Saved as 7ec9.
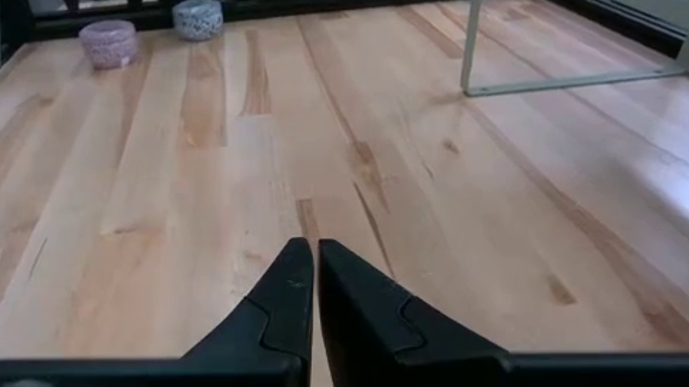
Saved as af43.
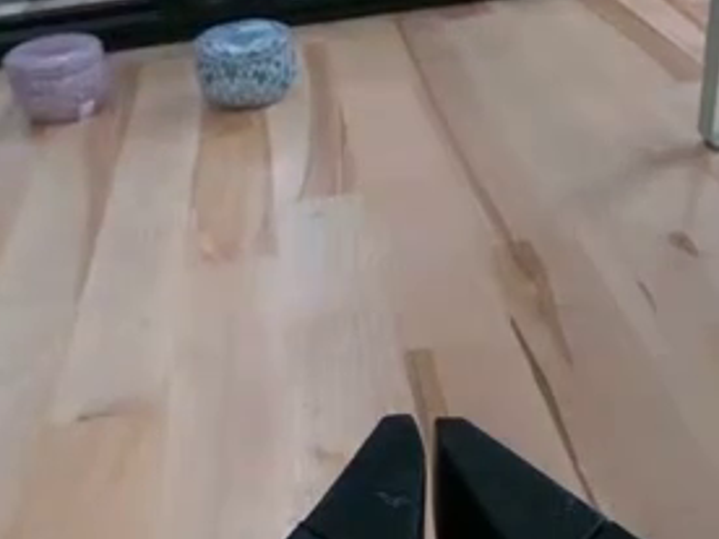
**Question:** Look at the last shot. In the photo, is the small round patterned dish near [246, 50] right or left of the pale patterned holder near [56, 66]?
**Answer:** right

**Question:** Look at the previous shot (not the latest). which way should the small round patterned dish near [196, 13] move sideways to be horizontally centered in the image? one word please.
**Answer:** right

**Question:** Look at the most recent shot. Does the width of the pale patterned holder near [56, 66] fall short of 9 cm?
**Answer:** yes

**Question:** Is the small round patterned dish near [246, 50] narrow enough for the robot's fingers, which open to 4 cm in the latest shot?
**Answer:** no

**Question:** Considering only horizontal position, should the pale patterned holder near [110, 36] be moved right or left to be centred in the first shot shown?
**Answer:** right

